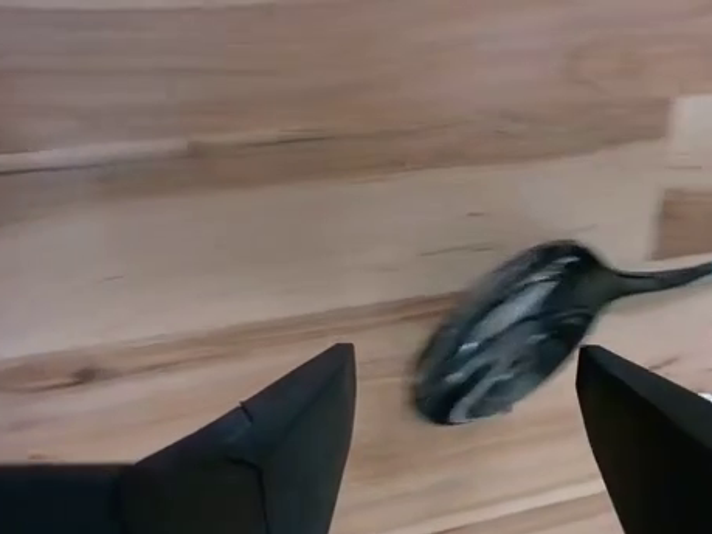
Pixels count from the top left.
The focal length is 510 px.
Robot: what's my move to the blue-handled spoon near (511,325) in my own frame, on all axes? Reply in plain English.
Answer:
The arm brings its fingertips to the blue-handled spoon near (511,325) by translating the gripper 0.9cm right, 0.7cm up and 1.0cm forward.
